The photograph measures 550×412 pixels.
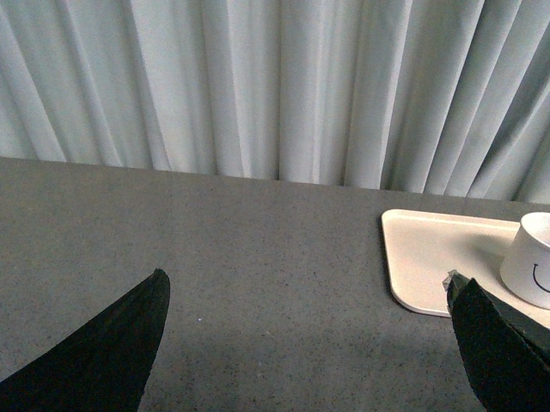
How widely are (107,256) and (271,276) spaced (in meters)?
0.236

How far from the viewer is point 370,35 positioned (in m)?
0.533

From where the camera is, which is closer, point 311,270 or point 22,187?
point 311,270

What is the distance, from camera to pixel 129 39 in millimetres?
585

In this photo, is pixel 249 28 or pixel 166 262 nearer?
pixel 166 262

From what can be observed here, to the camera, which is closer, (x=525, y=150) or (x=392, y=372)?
(x=392, y=372)

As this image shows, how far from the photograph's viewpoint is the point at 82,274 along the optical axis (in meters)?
0.451

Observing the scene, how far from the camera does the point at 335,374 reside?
1.096 ft

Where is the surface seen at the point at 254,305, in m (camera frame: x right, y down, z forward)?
(-0.024, 0.114, 0.410)

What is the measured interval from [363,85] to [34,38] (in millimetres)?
594

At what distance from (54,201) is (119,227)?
0.569 feet

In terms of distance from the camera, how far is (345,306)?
41.2 centimetres

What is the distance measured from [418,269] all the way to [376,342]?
0.495ft

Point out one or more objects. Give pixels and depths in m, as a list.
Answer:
- plate (430,258): 0.495 m
- mug (532,260): 0.389 m

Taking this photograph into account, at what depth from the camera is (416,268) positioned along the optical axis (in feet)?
1.564

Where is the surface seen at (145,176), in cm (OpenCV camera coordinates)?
(-27.6, -7.4, 73.2)

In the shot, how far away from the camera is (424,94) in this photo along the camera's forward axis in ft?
1.891

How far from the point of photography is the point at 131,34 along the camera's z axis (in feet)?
1.861
